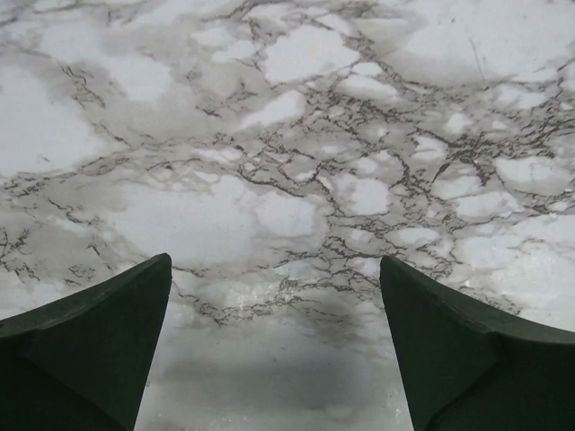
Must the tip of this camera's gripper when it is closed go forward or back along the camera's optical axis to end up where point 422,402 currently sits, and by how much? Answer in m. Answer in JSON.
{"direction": "back", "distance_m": 0.047}

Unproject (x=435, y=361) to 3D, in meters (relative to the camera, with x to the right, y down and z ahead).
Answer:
(0.039, 0.038, 0.093)

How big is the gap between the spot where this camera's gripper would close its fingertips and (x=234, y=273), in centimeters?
3.8

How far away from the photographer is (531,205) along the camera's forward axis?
0.605ft

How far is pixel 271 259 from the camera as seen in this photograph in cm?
18.0

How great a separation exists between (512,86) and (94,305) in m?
0.237

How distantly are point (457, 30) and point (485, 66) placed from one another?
0.099ft

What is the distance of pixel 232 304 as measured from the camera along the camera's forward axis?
0.174 m

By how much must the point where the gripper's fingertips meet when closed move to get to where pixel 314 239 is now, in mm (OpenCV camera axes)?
(19, -9, 33)

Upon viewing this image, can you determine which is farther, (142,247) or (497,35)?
(497,35)

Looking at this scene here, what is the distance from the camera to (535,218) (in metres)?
0.182

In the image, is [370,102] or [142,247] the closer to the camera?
[142,247]

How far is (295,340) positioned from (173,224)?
8.7 cm

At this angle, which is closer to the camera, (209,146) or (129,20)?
(209,146)

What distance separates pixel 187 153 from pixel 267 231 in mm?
65

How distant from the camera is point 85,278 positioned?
180 millimetres

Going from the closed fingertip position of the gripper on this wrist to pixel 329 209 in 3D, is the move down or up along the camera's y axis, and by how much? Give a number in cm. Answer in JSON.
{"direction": "up", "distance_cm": 2.4}

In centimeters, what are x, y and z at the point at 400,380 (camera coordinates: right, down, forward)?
(5.1, 7.5, 16.3)

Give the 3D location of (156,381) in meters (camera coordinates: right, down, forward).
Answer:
(-0.063, 0.076, 0.165)

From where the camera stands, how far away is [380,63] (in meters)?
0.212

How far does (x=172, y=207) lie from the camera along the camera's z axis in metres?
0.189

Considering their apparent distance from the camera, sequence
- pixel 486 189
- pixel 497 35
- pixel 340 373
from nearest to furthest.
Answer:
1. pixel 340 373
2. pixel 486 189
3. pixel 497 35

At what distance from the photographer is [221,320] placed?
17.3cm

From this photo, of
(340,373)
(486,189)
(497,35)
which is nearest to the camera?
(340,373)

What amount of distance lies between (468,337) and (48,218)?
20.7 centimetres

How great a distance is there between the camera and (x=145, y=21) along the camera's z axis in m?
0.225

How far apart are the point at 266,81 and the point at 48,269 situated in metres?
0.159
